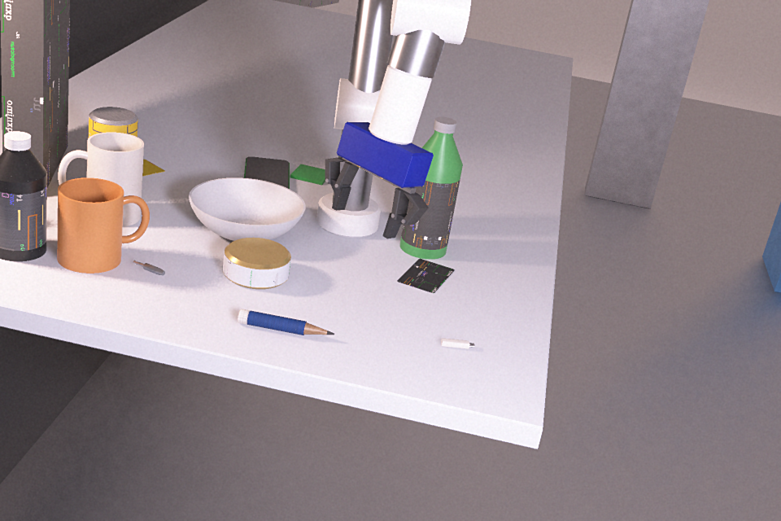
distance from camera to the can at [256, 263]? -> The can at [256, 263] sits about 1.3 meters away.
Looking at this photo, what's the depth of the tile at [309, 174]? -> About 1.7 meters from the camera.
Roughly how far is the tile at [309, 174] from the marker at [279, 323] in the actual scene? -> Around 0.5 meters.
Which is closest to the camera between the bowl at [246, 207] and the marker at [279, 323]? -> The closer one is the marker.
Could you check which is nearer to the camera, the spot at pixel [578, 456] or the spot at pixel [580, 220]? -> The spot at pixel [578, 456] is in front.
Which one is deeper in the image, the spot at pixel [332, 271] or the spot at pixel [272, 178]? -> The spot at pixel [272, 178] lies farther out.
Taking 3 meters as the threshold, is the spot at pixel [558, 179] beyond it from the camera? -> no
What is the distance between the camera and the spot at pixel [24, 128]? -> I'd say 1.4 meters.
